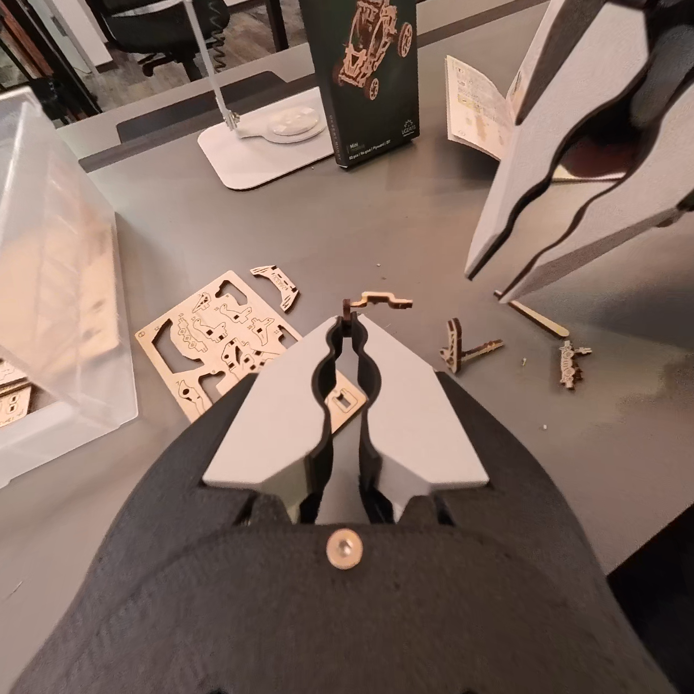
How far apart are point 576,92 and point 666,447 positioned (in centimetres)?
17.5

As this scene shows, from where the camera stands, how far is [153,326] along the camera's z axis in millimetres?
227

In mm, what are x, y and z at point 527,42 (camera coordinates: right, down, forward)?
(260, -437, 418)

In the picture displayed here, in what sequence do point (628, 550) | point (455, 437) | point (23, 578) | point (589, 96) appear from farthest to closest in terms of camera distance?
point (23, 578) > point (628, 550) > point (589, 96) > point (455, 437)

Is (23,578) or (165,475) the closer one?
(165,475)

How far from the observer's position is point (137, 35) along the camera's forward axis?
1278mm

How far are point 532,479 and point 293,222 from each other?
0.276m

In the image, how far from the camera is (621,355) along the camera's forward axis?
179 mm

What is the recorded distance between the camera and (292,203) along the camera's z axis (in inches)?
11.50

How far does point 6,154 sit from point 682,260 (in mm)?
554

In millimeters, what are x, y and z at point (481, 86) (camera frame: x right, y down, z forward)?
(144, -278, 311)

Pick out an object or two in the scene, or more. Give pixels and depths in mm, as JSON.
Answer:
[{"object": "grey table", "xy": [375, 225], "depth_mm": 262}]

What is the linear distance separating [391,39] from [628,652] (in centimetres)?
37.5

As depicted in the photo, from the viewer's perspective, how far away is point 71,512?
0.555ft

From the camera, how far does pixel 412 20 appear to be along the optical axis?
0.251m

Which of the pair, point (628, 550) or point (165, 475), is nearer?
point (165, 475)

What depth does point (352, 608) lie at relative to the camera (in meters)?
0.043

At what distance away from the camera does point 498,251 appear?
0.760 feet
